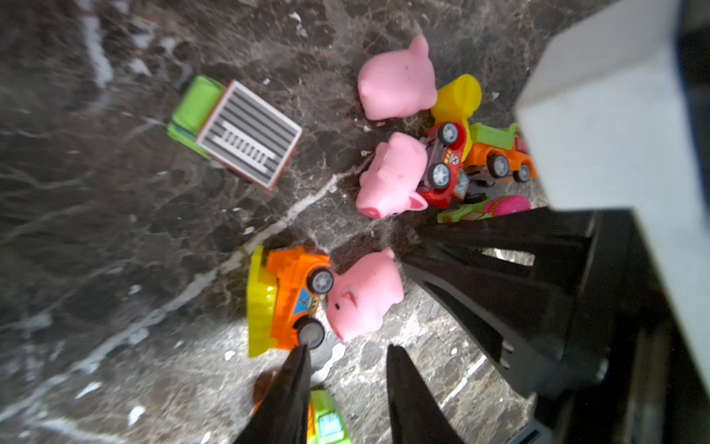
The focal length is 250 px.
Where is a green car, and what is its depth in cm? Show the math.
Location: (205, 91)
Edges: (187, 146), (216, 81)
Size in the image = sqrt((216 - 187)**2 + (146 - 81)**2) = 71 px
True size ~ 2.8 cm
Depth = focal length * true size / size in the image = 250 * 2.8 / 71 = 9.9 cm
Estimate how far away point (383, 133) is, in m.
0.151
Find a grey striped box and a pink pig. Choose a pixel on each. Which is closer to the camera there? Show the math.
Grey striped box: at (247, 136), depth ~ 9.2 cm
Pink pig: at (363, 293), depth ~ 12.3 cm
Compare the depths: 9.2 < 12.3
Answer: grey striped box
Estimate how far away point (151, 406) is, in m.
0.120
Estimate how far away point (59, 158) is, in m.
0.103
